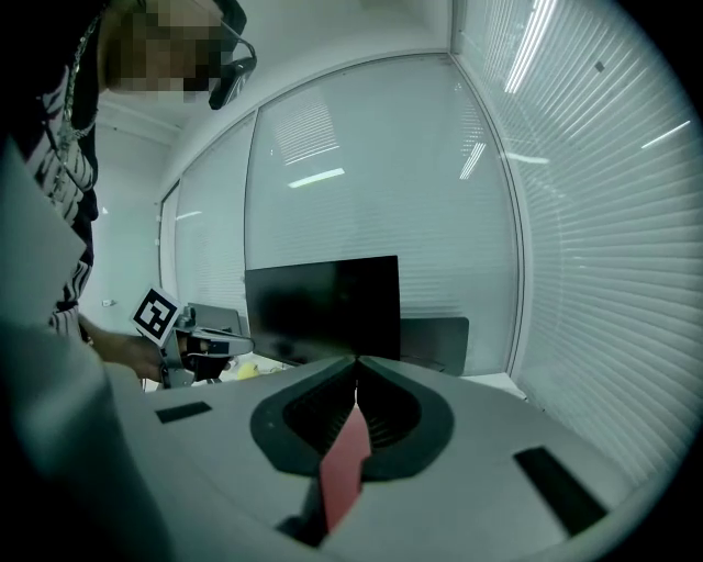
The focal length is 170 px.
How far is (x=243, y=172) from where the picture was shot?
2.644ft

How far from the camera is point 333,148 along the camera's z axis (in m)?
0.628

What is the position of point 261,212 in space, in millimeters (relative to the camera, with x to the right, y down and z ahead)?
(-485, -337, 770)

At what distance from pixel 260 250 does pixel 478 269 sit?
0.963 meters

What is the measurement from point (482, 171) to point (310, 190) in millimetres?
701

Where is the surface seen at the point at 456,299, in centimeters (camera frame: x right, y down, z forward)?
(35.7, 7.9, 53.0)

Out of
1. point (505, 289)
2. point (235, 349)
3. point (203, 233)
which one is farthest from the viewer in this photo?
point (203, 233)

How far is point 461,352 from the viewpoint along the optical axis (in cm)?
49.4

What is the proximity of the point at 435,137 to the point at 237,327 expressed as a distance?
1.350 m

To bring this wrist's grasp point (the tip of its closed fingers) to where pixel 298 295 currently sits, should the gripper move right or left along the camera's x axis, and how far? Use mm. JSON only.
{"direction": "left", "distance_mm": 178}

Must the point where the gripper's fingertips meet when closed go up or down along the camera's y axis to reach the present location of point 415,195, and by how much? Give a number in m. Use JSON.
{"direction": "up", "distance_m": 0.346}

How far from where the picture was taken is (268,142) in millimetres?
743

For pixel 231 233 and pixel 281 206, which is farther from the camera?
pixel 231 233

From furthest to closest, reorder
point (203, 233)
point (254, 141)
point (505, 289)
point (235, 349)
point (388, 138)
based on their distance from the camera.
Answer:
point (203, 233) → point (254, 141) → point (388, 138) → point (505, 289) → point (235, 349)

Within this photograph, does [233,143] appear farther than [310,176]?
Yes

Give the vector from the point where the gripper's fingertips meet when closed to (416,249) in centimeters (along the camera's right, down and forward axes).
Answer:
(22.6, -14.9, 45.6)

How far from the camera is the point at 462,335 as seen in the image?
0.491m

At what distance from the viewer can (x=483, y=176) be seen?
0.460 meters

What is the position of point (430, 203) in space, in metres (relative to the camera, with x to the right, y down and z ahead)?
(0.267, -0.261, 0.534)

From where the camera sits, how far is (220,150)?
2.961 feet

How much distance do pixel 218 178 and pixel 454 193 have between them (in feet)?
4.831

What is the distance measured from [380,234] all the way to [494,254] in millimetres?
419

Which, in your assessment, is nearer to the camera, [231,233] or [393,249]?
[393,249]

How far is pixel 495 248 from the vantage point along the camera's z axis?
0.473 m

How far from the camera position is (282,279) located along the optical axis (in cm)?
54.5

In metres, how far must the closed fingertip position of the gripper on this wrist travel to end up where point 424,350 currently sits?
0.541

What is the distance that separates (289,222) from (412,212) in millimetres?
534
